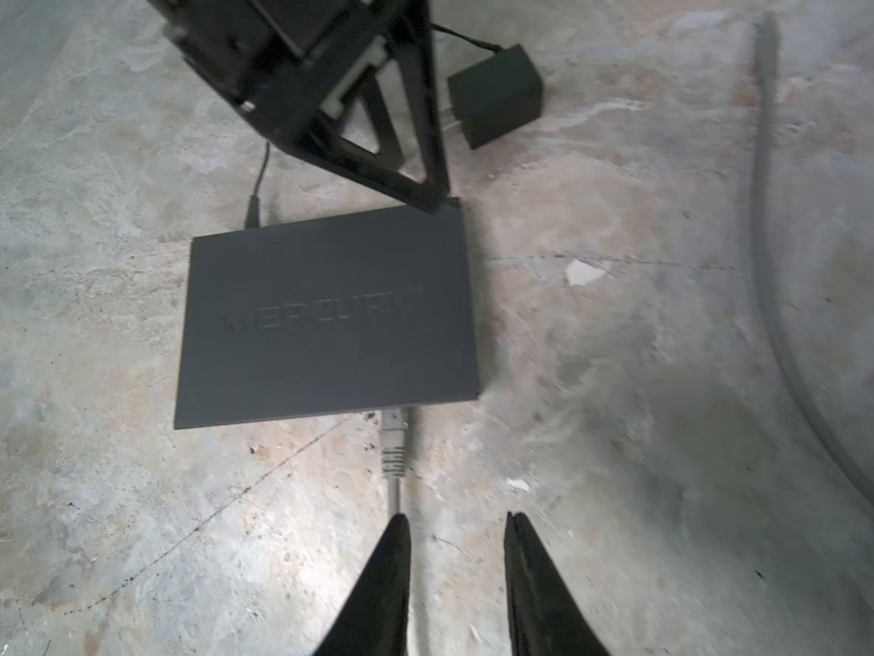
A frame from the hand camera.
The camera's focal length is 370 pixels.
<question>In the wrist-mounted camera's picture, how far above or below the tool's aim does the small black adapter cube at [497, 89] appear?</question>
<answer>up by 0.104 meters</answer>
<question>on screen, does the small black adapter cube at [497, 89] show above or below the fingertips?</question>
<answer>above</answer>
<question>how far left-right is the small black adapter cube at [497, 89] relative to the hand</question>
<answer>right by 0.027 meters</answer>
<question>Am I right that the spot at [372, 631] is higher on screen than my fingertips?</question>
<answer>no</answer>
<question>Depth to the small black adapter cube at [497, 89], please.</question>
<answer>0.214 meters</answer>
